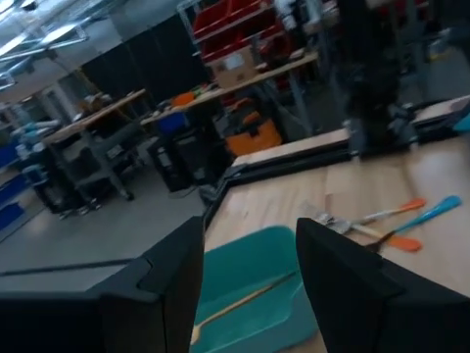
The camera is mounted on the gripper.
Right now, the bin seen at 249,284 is 38 cm from the gripper tips.
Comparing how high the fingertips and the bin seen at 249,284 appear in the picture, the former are higher.
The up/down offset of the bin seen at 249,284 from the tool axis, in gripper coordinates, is 25 cm down.
